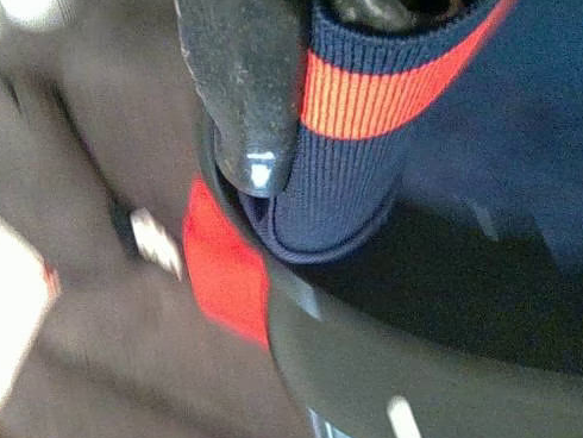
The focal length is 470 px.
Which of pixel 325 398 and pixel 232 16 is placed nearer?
pixel 232 16

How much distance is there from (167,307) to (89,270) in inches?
6.46

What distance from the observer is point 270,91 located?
0.204 ft

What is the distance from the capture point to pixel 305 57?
6.0 centimetres

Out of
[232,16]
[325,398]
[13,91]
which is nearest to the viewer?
[232,16]

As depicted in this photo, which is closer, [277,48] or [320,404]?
[277,48]

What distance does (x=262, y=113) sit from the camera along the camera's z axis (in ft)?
0.214

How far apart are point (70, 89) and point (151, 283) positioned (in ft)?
1.291

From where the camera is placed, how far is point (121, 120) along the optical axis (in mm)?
717

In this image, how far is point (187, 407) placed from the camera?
0.863m

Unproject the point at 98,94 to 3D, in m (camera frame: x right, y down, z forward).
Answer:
(-0.286, -0.184, 0.689)

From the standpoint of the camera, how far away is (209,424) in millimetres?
858

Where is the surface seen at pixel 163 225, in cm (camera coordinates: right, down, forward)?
(-24.3, 1.1, 89.2)

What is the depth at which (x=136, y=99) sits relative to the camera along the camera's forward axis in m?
0.681

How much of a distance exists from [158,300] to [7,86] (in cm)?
45.3

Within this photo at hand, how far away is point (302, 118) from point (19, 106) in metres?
0.718

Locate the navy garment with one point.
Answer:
(355, 133)

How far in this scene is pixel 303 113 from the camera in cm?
6.7
